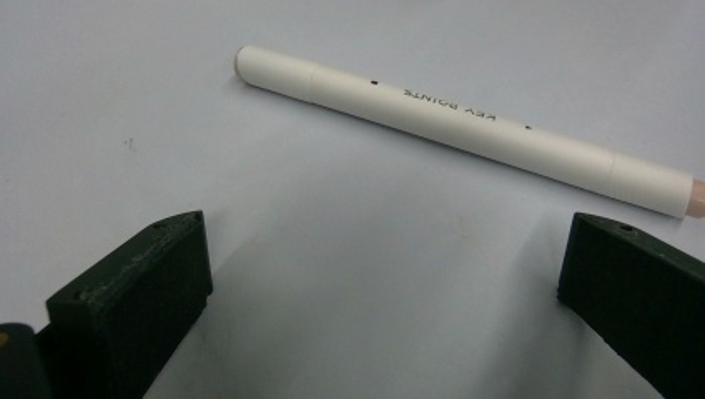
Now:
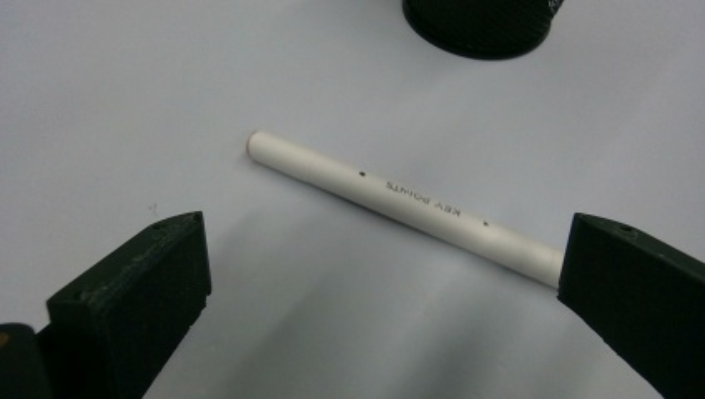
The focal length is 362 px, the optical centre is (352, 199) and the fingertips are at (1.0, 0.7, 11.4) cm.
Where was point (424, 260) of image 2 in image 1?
[456, 179]
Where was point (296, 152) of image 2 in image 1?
[294, 65]
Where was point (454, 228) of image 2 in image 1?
[490, 138]
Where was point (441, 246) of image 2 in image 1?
[475, 162]
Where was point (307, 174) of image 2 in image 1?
[309, 92]
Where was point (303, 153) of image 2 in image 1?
[302, 67]
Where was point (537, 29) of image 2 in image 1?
out of view
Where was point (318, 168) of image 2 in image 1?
[320, 83]
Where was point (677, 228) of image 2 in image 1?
out of view
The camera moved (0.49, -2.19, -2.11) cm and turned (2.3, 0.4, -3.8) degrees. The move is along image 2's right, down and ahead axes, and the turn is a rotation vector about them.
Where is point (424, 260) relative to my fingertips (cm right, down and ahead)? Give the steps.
Same point in image 1: (456, 179)
Lens distortion: small
Corrected for the turn = (456, 179) rotated by (-2.3, -0.4, 3.8) degrees = (454, 200)
Parallax in y = 200 - 260 = -60 px
Pixels from centre = 200 - 199 = 1 px
Depth = (focal length × move down - pixels from centre × move ahead) / parallax = (362 × (-2.19) - 1 × (-2.11)) / (-60) = (-792.78 - (-2.11)) / (-60) = -790.67 / (-60) = 13.2 cm
Right of the camera = (x - centre x) × depth / focal length = (424 - 352) × 13.2 / 362 = 2.6 cm
Down from the camera = (y - centre y) × depth / focal length = (260 - 199) × 13.2 / 362 = 2.2 cm
From the fingertips = (right, down, depth) - fingertips = (2.6, 2.2, 13.2) - (1.0, 0.7, 11.4) = (1.6, 1.5, 1.8) cm
Between the fingers? no
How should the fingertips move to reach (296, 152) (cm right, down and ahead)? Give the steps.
Same point in image 1: (294, 65)
Lens distortion: small
Corrected for the turn = (294, 65) rotated by (-2.3, -0.4, 3.8) degrees = (301, 78)
Parallax in y = 78 - 152 = -74 px
Pixels from centre = 78 - 199 = -121 px
Depth = (focal length × move down - pixels from centre × move ahead) / parallax = (362 × (-2.19) - (-121) × (-2.11)) / (-74) = (-792.78 - 255.31) / (-74) = -1048.09 / (-74) = 14.2 cm
Right of the camera = (x - centre x) × depth / focal length = (296 - 352) × 14.2 / 362 = -2.2 cm
Down from the camera = (y - centre y) × depth / focal length = (152 - 199) × 14.2 / 362 = -1.8 cm
From the fingertips = (right, down, depth) - fingertips = (-2.2, -1.8, 14.2) - (1.0, 0.7, 11.4) = (-3.2, -2.5, 2.8) cm
Between the fingers? no
